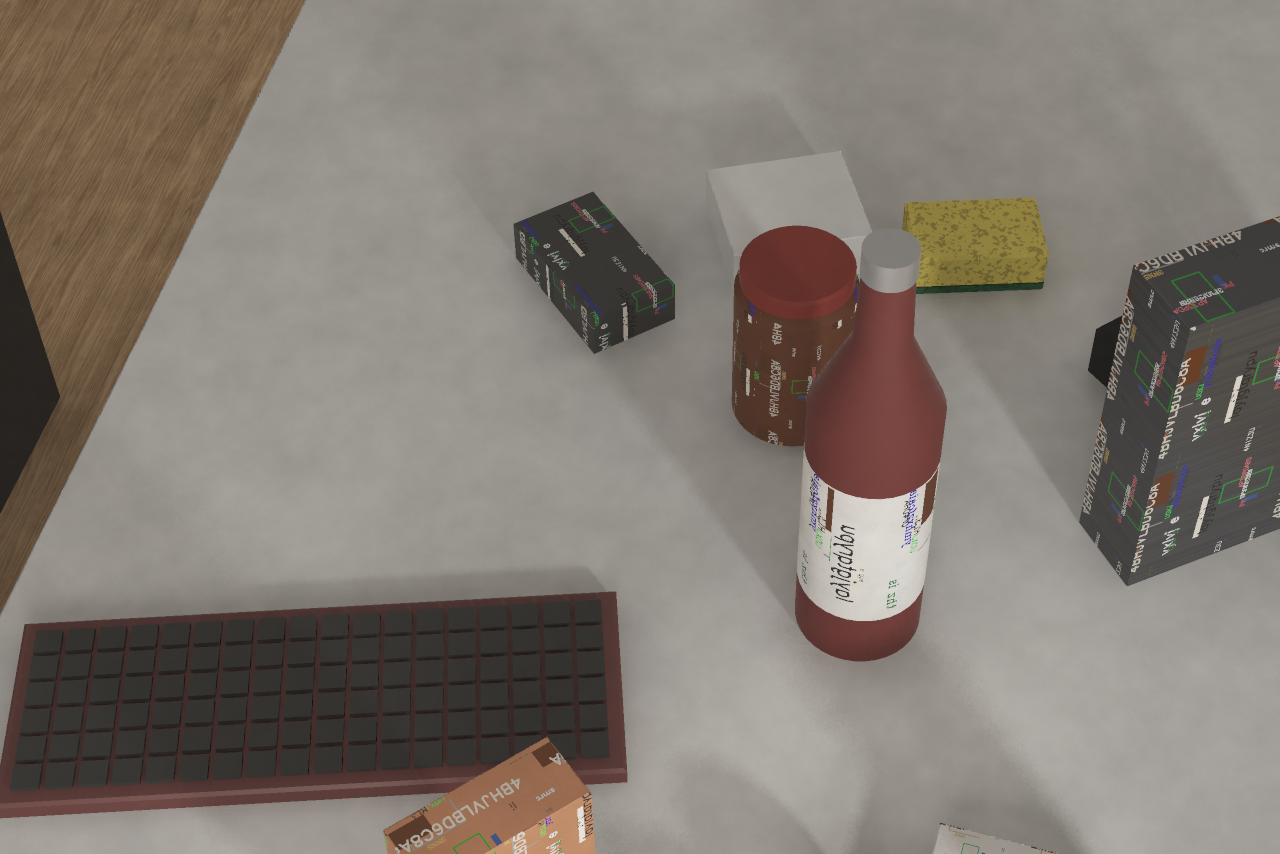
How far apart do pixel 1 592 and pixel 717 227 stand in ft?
4.395

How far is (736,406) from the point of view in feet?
4.554

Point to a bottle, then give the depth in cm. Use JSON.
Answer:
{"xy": [870, 468], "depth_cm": 114.1}

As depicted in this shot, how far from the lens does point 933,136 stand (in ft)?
5.223

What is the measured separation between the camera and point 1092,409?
1404mm

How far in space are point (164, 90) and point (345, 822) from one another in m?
2.140

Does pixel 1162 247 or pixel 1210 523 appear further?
pixel 1162 247

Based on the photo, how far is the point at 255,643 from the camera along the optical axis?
4.169ft

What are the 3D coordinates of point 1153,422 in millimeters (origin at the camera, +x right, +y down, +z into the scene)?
(291, -3, 1208)

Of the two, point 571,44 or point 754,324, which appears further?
point 571,44

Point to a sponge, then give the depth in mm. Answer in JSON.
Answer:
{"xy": [978, 245], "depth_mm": 1462}

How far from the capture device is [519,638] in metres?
1.266

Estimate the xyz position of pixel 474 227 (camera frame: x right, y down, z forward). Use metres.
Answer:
(-0.119, -0.144, 1.534)

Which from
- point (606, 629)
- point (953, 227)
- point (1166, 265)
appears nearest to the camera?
point (1166, 265)

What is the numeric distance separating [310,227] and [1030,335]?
0.518m

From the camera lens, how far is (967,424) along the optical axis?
1.397m

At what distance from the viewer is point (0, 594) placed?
251.7 centimetres

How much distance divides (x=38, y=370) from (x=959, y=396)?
1.566 metres

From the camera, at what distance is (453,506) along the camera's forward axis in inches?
53.46
